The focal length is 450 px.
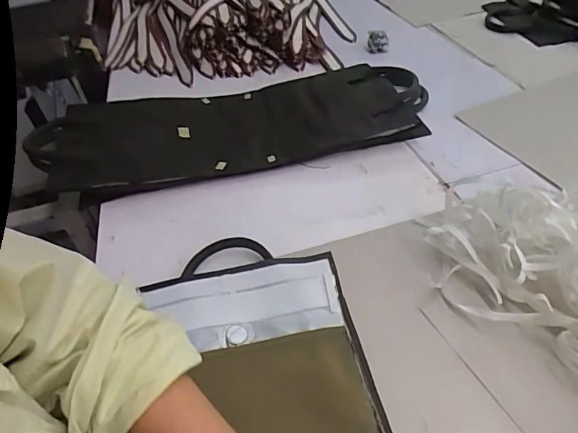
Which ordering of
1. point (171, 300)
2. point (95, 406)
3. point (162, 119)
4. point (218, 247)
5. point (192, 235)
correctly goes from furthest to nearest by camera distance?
point (162, 119) > point (192, 235) > point (218, 247) > point (171, 300) > point (95, 406)

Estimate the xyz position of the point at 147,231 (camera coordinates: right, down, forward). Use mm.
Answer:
(-184, 20, 581)

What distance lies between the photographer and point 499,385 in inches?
15.41

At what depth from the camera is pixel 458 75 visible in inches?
36.53

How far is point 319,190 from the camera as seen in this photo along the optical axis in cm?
60.9

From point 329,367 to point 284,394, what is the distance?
0.05 meters

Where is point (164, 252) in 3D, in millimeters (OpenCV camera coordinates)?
(-157, 45, 561)

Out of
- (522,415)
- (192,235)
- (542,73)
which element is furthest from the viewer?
(542,73)

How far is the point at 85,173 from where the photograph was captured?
2.053 feet

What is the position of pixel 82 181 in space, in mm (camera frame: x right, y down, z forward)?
(-283, -47, 614)

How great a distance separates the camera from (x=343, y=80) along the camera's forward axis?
0.78m

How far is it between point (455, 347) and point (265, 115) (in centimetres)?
46.1

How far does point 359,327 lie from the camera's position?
45.6 cm

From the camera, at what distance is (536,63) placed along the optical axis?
858 millimetres

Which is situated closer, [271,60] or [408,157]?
[408,157]

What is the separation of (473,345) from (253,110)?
51.1 centimetres

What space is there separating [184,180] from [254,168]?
0.10 metres

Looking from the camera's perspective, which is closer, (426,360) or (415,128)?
(426,360)

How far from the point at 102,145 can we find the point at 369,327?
49.1cm

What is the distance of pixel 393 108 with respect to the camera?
0.67m

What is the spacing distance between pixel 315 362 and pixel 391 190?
26.9 centimetres

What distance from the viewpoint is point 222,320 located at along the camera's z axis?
1.491 feet

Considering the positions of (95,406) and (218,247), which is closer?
(95,406)
